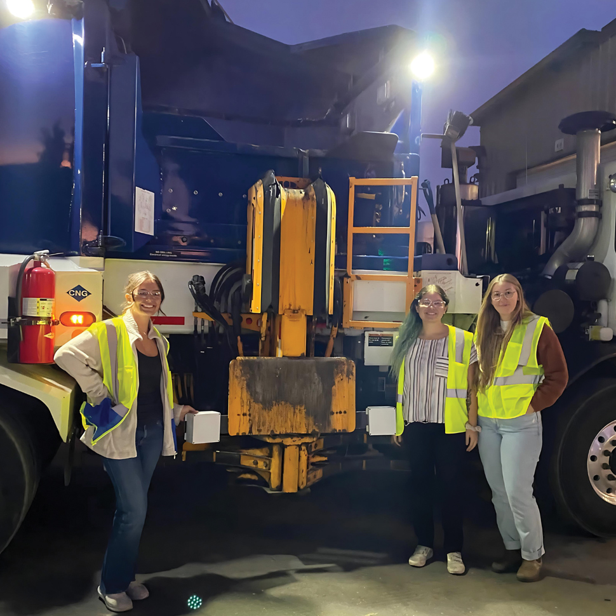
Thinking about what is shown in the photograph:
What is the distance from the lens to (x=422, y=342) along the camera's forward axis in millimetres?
3261

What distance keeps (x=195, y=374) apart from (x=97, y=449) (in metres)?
0.99

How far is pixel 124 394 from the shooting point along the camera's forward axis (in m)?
2.65

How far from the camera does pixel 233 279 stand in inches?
136

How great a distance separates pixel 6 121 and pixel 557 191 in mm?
3645

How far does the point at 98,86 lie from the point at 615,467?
3.87 m

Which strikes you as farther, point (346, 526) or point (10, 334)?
point (346, 526)

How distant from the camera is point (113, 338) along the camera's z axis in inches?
105

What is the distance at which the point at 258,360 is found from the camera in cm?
321

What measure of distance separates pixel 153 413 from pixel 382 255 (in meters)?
1.79

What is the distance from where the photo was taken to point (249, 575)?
10.2 ft

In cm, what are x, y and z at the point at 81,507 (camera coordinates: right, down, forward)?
(-157, 139, 404)

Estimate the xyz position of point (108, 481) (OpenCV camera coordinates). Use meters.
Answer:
(-1.57, 1.37, 4.60)

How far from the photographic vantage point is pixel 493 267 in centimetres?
488

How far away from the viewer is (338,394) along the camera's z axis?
328 centimetres

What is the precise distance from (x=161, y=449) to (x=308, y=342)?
1014mm

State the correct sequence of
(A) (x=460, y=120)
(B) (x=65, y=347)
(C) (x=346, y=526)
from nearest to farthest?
(B) (x=65, y=347), (C) (x=346, y=526), (A) (x=460, y=120)

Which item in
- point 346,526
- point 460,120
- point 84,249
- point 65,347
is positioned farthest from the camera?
point 460,120

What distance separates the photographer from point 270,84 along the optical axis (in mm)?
4862

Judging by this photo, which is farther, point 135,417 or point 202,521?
point 202,521

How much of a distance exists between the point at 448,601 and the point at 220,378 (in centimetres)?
170

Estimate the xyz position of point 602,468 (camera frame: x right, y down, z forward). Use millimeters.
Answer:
(1899, 1032, 3768)
